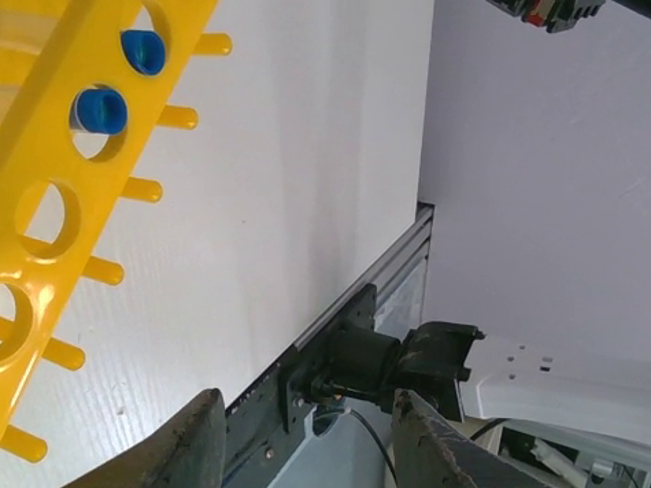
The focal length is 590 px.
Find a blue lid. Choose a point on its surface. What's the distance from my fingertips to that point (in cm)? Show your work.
Where the fingertips would meet: pixel (308, 400), depth: about 14.9 cm
Blue lid: pixel (99, 114), depth: about 17.6 cm
Forward = object depth - fingertip depth = 17.6 - 14.9 = 2.7 cm
Right of the fingertips: about -6.3 cm
Down from the fingertips: about -8.2 cm
Straight-line distance = sqrt(forward^2 + right^2 + down^2) = sqrt(2.7^2 + (-6.3)^2 + (-8.2)^2) = 10.7 cm
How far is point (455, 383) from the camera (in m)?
0.509
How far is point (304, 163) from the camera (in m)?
0.469
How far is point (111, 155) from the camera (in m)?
0.178
